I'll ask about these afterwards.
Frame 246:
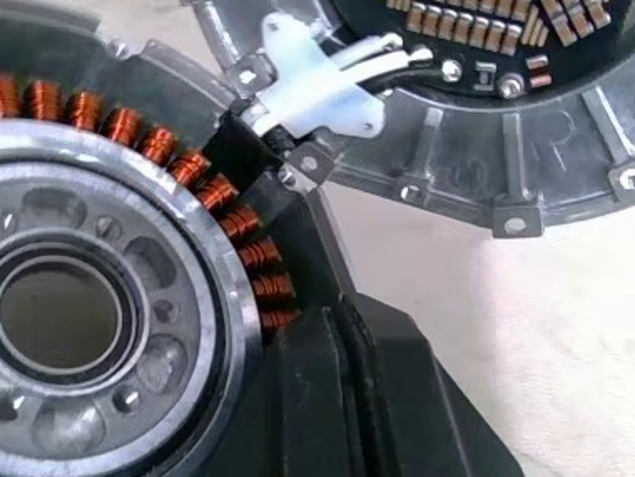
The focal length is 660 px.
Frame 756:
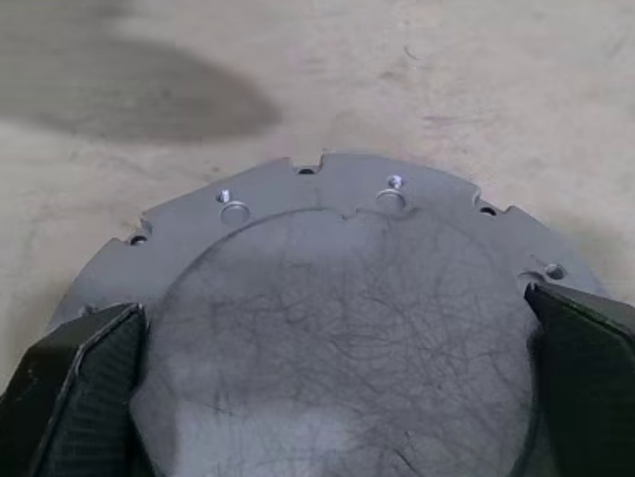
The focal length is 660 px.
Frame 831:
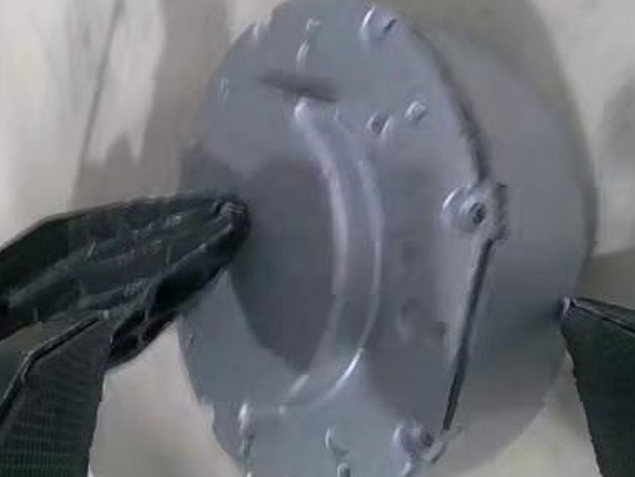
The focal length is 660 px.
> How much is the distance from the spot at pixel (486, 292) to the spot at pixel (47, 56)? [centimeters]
approx. 31.6 cm
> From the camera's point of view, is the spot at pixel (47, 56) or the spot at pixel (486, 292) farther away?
the spot at pixel (47, 56)
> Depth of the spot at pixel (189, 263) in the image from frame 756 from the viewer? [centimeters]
approx. 10.8 cm
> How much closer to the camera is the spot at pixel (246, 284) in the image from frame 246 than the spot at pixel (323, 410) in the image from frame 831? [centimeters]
2.0 cm
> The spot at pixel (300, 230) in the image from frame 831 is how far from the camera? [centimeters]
approx. 12.0 cm
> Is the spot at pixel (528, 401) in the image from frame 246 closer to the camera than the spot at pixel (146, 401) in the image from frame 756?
no
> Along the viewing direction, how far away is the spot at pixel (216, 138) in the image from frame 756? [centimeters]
approx. 17.6 cm
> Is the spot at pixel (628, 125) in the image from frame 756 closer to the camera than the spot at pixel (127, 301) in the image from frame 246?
no
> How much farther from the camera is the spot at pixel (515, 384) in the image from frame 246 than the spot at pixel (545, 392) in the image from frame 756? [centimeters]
3.9 cm
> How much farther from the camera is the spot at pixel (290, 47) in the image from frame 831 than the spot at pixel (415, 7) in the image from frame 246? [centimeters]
2.5 cm
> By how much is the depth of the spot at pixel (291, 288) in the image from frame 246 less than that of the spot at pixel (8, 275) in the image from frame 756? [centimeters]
4.7 cm
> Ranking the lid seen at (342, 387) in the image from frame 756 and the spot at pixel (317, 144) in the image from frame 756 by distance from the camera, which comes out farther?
the spot at pixel (317, 144) in the image from frame 756
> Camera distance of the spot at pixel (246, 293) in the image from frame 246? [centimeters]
approx. 9.7 cm
